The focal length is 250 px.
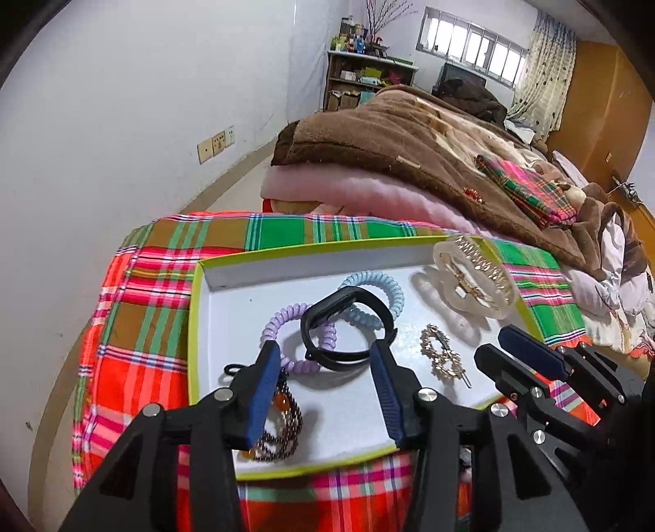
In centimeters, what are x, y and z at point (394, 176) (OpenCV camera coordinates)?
(10.8, -16.0, 35.0)

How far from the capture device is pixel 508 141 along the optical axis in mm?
1067

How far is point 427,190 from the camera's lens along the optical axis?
35.4 cm

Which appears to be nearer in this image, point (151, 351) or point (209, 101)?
point (151, 351)

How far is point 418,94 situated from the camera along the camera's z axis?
3.813ft

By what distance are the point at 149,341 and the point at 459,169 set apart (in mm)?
617

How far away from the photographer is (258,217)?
0.251 m

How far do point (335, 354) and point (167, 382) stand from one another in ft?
0.398

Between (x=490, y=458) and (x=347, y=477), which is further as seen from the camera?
(x=347, y=477)

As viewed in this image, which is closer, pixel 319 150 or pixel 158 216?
pixel 319 150

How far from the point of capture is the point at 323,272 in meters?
0.214

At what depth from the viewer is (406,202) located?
1.159 ft

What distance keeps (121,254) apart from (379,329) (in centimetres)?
26.9

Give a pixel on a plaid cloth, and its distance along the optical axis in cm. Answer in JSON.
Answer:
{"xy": [135, 311], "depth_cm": 17.1}

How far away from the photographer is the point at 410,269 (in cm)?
23.2

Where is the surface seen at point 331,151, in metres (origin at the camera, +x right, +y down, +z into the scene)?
(0.012, -0.199, 0.350)

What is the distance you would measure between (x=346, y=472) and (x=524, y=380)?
4.69 inches

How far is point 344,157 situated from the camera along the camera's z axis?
1.144 feet
